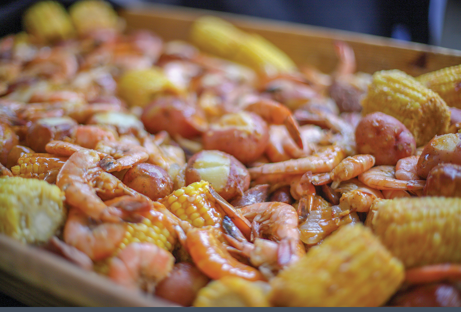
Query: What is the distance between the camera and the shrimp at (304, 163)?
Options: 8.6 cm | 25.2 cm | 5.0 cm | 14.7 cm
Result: 25.2 cm
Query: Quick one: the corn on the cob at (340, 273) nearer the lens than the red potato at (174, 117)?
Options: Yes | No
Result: Yes
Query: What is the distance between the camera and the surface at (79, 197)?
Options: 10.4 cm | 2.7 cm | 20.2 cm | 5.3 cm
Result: 20.2 cm
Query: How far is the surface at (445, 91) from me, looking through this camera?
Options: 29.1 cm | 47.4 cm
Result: 29.1 cm
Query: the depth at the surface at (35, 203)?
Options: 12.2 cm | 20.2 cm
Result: 20.2 cm
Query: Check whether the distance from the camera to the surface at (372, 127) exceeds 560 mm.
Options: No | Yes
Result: No
